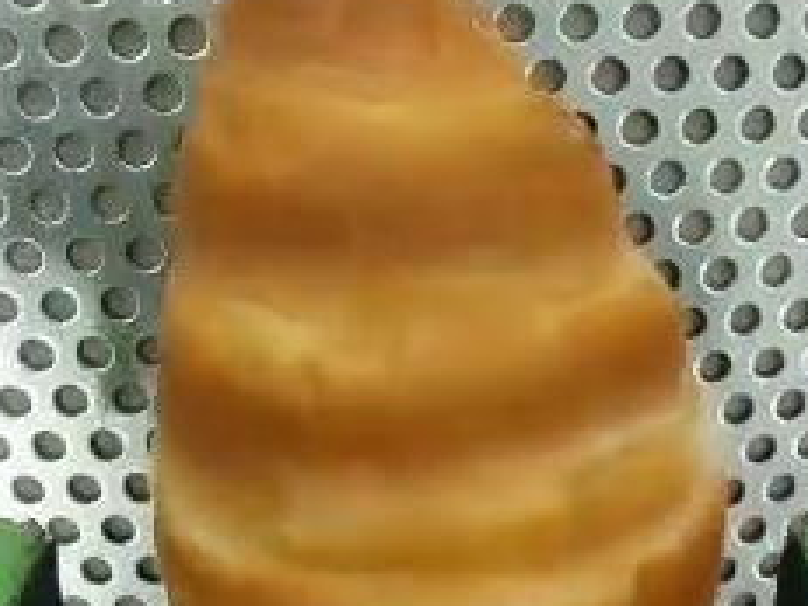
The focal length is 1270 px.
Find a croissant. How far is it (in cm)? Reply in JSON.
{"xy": [404, 387], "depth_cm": 12.6}
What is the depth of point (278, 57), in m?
0.130
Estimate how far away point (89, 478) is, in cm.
17.1
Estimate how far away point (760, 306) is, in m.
0.171
